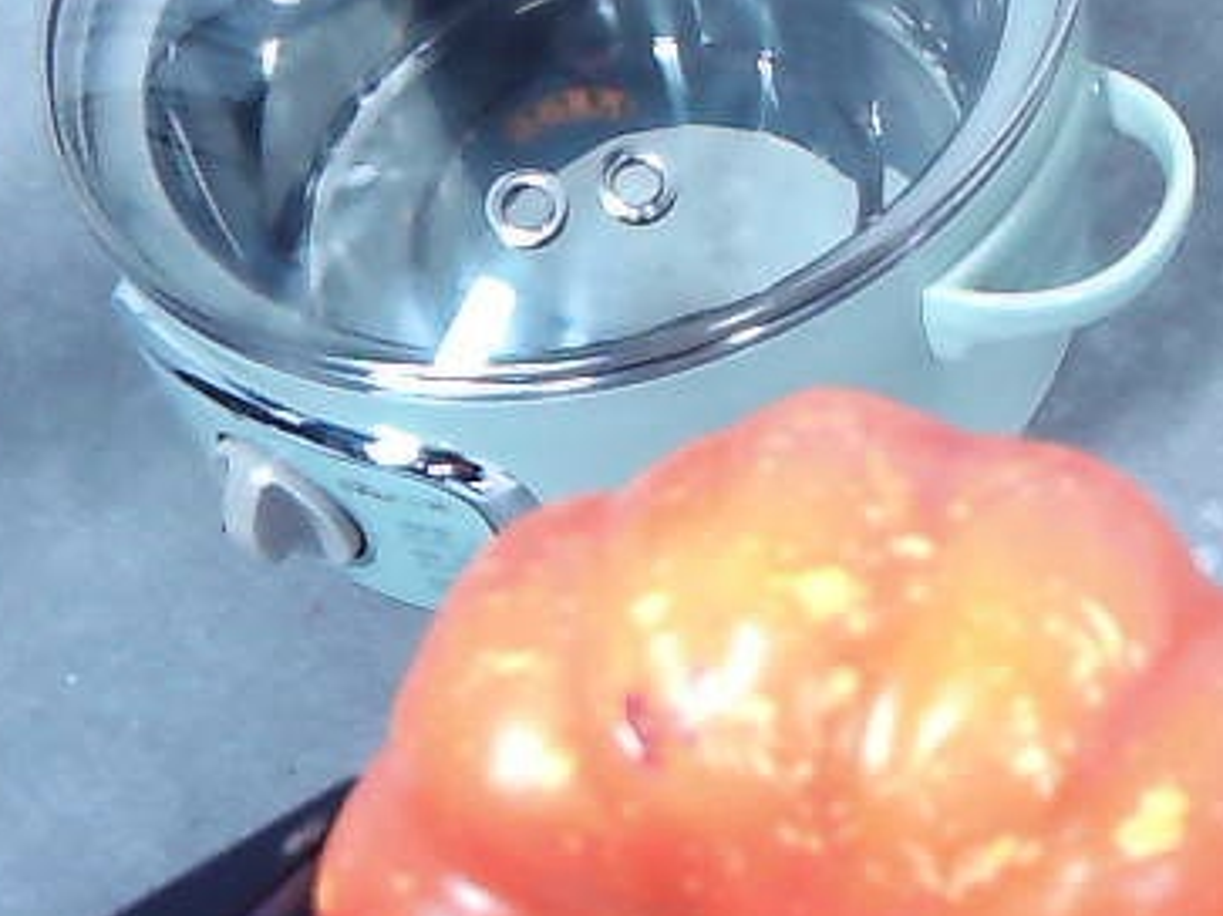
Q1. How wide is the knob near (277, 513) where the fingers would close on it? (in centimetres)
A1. 3.3 cm

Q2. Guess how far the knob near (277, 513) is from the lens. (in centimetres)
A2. 34.2 cm

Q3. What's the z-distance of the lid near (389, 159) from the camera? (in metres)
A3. 0.453 m

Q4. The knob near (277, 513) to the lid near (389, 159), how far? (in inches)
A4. 6.0 in

